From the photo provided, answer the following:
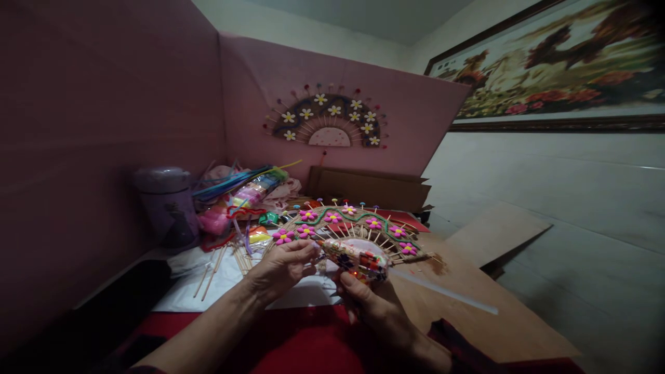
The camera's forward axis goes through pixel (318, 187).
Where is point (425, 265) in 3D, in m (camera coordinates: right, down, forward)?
(0.251, 0.244, 0.383)

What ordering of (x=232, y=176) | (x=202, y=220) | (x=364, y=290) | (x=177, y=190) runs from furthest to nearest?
(x=232, y=176)
(x=202, y=220)
(x=177, y=190)
(x=364, y=290)

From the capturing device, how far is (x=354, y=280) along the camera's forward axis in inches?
7.79

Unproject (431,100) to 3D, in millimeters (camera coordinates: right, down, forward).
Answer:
(377, -389, 544)

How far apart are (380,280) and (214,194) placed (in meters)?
0.389

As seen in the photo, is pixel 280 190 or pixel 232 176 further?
pixel 280 190

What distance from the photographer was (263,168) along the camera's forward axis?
0.551 meters

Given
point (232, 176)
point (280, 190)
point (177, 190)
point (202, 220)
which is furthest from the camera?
point (280, 190)

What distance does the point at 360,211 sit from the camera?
18.38 inches

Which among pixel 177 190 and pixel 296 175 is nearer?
pixel 177 190

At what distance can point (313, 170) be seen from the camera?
24.52 inches

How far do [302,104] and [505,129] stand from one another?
1514 mm

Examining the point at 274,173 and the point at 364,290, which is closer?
the point at 364,290

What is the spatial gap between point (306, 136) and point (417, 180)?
49.6 centimetres

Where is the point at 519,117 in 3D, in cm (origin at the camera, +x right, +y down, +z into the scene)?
(129.8, -60.9, 105.3)

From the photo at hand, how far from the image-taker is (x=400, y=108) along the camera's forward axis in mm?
543

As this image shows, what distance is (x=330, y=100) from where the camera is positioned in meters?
0.500

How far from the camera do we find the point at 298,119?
20.49 inches

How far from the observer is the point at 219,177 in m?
0.445

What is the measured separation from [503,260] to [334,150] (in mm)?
1505

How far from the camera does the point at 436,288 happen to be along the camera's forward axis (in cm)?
17.0

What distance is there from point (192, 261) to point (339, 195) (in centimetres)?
46.5

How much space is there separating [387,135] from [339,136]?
7.08 inches
